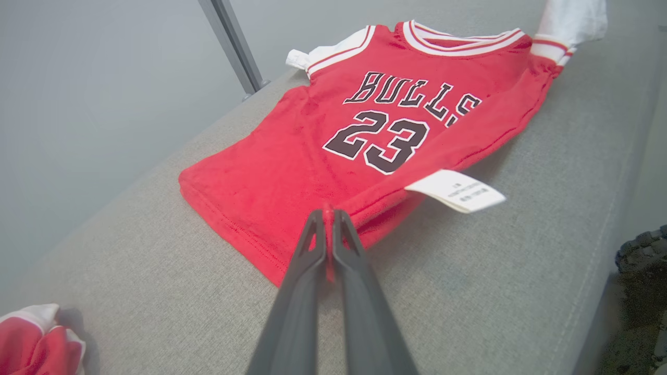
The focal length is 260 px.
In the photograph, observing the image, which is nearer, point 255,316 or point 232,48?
point 255,316

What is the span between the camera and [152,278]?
0.229 metres

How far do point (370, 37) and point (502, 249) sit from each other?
1.122 ft

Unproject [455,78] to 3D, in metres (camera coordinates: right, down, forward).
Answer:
(0.145, -0.122, 0.303)

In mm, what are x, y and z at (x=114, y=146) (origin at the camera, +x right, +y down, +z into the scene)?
(-454, -74, 522)

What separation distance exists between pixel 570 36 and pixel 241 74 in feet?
2.158

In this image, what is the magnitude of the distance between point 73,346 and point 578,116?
510 mm

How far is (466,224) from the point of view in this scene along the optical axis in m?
0.210

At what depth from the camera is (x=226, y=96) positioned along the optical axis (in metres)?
0.664

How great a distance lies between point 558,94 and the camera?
288mm

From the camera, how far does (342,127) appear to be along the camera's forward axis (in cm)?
29.3

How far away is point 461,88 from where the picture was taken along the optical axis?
0.289 m

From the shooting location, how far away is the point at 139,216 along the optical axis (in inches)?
11.83

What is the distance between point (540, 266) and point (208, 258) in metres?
0.266

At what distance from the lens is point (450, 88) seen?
29.3 centimetres

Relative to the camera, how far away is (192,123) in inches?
24.55

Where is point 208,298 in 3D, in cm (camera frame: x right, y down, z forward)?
(-10.0, 9.4, 20.5)

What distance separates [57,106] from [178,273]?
0.466 m

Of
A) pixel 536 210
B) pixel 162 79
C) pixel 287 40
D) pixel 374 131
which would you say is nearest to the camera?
pixel 536 210

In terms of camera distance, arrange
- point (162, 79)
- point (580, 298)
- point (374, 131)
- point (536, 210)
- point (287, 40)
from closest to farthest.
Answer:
point (580, 298) < point (536, 210) < point (374, 131) < point (162, 79) < point (287, 40)

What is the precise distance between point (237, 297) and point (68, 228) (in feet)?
1.835

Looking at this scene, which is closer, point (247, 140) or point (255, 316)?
point (255, 316)

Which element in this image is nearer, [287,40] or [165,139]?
[165,139]
